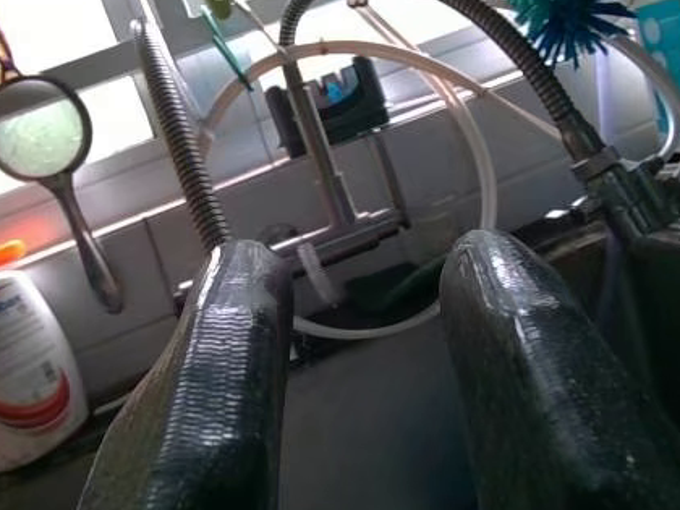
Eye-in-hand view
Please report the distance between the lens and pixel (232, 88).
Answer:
around 44.8 centimeters
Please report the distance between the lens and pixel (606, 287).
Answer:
around 49.8 centimeters
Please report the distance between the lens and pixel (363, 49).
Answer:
around 44.0 centimeters
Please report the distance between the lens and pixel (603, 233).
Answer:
around 49.7 centimeters
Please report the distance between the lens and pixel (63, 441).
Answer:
around 45.7 centimeters
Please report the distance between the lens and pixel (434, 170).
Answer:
around 51.6 centimeters
